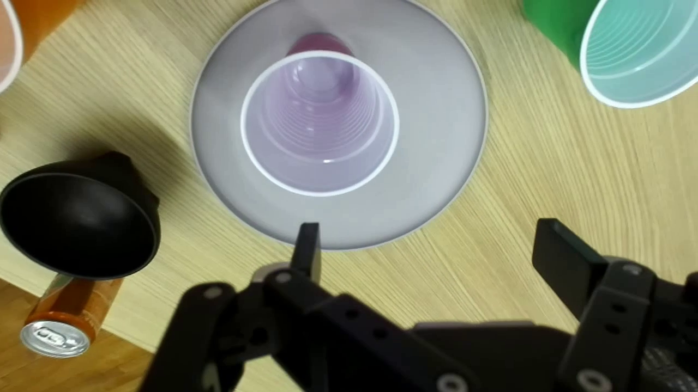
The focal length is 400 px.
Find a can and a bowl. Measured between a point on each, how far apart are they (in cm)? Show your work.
Can: pixel (76, 313), depth ≈ 35.3 cm
Bowl: pixel (81, 222), depth ≈ 38.2 cm
Gap across the image ≈ 7.9 cm
Depth gap = 38.2 - 35.3 = 2.9 cm
Distance = √(gap across the image² + depth gap²) = √(7.9² + 2.9²) = 8.4 cm
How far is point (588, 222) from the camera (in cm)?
47.1
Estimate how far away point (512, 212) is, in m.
0.45
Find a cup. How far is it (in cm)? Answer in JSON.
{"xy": [321, 130], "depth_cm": 30.9}
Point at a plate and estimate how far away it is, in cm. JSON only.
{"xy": [436, 135], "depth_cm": 37.6}
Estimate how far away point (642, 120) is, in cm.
39.2
